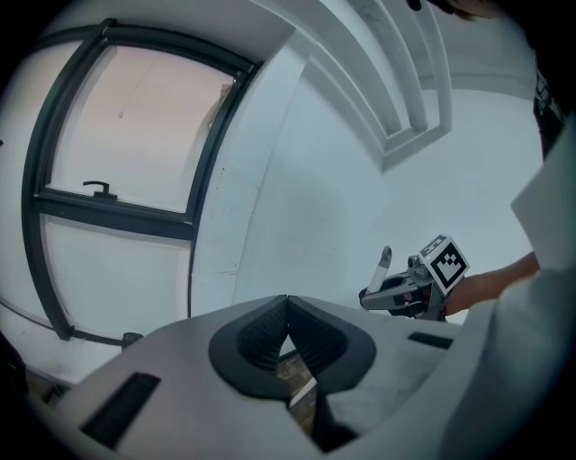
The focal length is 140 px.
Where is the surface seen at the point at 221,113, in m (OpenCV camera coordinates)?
(-0.282, -0.503, 0.446)

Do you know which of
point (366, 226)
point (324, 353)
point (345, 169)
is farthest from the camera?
point (366, 226)

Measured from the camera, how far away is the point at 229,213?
323 millimetres

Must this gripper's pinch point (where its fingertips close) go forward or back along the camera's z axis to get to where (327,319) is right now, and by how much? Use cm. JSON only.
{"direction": "back", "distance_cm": 3.9}

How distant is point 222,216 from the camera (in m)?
0.32

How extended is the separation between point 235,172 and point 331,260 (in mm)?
659

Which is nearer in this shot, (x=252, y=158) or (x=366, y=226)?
(x=252, y=158)

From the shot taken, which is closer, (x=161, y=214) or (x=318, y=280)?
(x=161, y=214)

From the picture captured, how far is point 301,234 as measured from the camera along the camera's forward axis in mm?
553

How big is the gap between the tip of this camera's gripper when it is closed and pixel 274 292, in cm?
49.4

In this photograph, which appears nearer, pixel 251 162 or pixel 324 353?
pixel 324 353

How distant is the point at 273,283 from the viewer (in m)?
0.53

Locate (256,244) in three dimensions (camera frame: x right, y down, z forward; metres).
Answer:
(-0.101, 0.049, 0.445)

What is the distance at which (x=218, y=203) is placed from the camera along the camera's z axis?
30.1 centimetres

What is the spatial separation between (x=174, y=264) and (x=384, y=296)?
78.7 cm

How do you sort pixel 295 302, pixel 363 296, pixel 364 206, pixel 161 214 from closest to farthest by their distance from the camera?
pixel 295 302
pixel 363 296
pixel 161 214
pixel 364 206

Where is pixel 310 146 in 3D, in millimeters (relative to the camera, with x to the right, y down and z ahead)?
(86, -317, 467)

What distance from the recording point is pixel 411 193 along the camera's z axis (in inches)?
29.24

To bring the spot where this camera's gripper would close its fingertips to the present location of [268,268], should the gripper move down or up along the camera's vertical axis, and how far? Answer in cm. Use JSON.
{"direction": "down", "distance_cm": 9.0}

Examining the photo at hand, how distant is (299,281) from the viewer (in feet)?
2.05

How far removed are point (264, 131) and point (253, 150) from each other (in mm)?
64

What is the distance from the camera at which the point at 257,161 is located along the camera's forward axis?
0.33m

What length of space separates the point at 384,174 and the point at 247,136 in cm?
107.9

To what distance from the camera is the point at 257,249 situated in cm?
45.2

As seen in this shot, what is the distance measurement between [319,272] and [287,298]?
0.65 m

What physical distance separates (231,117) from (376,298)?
753 millimetres

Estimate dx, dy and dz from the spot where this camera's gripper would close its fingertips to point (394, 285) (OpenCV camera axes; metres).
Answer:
(0.212, 0.060, 0.115)
